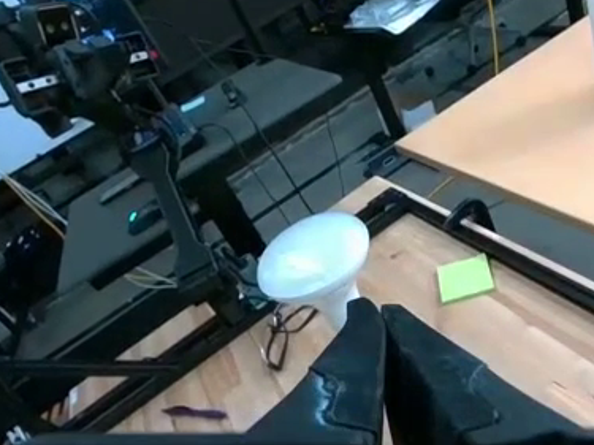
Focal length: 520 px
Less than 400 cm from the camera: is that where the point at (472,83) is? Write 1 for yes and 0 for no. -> 1
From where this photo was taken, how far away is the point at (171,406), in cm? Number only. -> 82.9
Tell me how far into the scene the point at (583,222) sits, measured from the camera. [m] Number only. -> 0.734
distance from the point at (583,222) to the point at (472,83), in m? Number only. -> 2.350
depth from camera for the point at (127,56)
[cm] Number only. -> 59.0
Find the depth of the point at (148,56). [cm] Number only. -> 67.4
